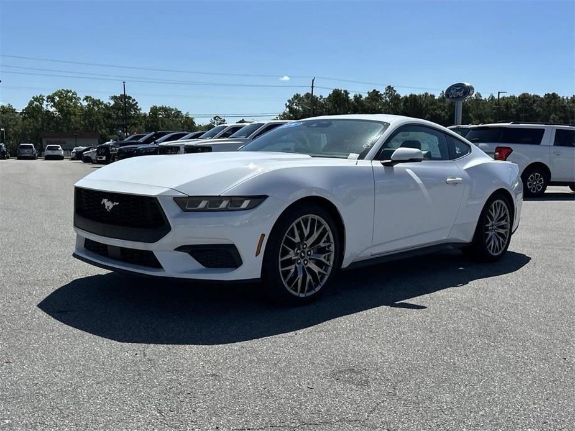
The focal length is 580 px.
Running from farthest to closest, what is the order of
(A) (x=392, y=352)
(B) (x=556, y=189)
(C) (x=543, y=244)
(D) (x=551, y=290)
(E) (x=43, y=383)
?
(B) (x=556, y=189)
(C) (x=543, y=244)
(D) (x=551, y=290)
(A) (x=392, y=352)
(E) (x=43, y=383)

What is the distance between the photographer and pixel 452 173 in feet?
18.8

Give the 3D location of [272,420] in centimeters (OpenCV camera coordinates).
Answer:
(-7, 95, 270)

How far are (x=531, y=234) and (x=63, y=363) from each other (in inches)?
280

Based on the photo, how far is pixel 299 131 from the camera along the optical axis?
18.8ft

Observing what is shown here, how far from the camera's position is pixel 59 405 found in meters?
2.78

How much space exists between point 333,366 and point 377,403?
0.49 metres

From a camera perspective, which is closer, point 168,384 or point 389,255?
point 168,384

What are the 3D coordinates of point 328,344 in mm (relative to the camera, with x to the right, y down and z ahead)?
(259, 819, 3688)

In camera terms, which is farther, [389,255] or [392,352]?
[389,255]

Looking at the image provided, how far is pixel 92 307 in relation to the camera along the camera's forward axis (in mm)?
4320

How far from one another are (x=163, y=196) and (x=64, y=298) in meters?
1.31

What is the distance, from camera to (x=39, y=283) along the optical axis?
195 inches

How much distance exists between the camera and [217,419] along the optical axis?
8.81 feet

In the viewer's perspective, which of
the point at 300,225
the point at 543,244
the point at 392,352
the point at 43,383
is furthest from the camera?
the point at 543,244

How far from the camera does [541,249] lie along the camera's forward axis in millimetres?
7215

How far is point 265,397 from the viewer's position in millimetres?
2926

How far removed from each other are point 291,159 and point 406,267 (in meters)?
2.05

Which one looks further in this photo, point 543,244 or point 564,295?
point 543,244

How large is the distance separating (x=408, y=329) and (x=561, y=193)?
1424 centimetres

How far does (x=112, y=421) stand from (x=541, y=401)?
212cm

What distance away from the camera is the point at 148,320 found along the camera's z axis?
4062 mm

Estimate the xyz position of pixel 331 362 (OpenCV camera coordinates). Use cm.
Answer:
(25, 86, 340)
